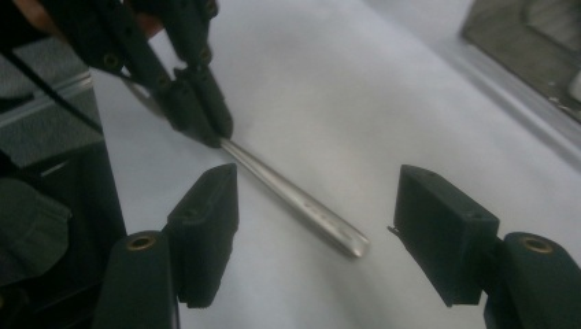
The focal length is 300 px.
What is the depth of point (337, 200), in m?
0.161
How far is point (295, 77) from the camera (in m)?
0.204
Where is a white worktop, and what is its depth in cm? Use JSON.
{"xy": [384, 103], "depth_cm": 18.8}
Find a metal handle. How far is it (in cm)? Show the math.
Pixel: (295, 199)
Endpoints: (221, 137), (366, 252)
Size in pixels = √((366 - 221)² + (252 - 137)²) = 185 px
True size ≈ 10.3 cm
Depth = focal length × true size / size in pixels = 300 × 10.3 / 185 = 16.7 cm
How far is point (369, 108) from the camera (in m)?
0.187
